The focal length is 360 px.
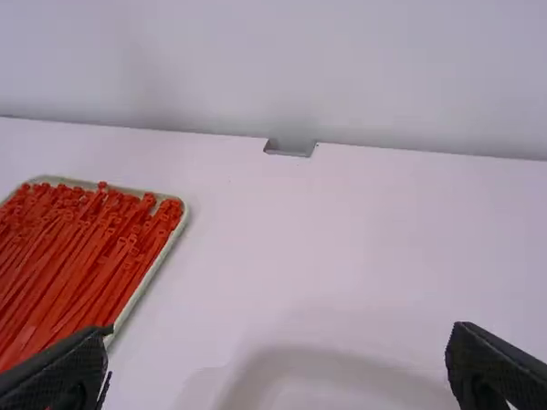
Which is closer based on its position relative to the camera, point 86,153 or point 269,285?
point 269,285

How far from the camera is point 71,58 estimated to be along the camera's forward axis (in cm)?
53.1

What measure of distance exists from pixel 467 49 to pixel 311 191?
207mm

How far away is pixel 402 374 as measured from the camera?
0.23 meters

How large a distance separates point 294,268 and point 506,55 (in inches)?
11.29

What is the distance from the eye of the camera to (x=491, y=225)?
1.099ft

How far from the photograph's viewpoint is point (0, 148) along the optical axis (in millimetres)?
575

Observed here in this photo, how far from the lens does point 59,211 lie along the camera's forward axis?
0.42m

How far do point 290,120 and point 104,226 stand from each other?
26.1 centimetres

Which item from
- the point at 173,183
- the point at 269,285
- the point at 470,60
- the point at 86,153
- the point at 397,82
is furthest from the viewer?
the point at 86,153

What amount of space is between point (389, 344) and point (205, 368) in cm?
14.6

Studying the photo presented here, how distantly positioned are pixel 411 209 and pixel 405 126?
0.386 ft

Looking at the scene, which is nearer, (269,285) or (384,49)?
(269,285)

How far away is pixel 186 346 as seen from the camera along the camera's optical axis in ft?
0.97

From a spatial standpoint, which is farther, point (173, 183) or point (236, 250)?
point (173, 183)

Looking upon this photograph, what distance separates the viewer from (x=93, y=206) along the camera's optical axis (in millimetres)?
417

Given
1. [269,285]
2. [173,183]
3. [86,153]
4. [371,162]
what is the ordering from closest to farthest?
[269,285] → [371,162] → [173,183] → [86,153]

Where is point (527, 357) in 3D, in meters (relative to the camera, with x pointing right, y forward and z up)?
(0.051, 0.071, -0.031)

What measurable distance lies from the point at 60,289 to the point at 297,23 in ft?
1.18

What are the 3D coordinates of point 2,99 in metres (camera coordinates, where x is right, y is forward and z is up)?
(-0.491, 0.651, 0.191)

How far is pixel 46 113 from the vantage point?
2.096 feet

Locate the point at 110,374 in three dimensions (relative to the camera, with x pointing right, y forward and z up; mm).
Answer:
(-134, 288, -139)

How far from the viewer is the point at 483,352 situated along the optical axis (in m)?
0.08
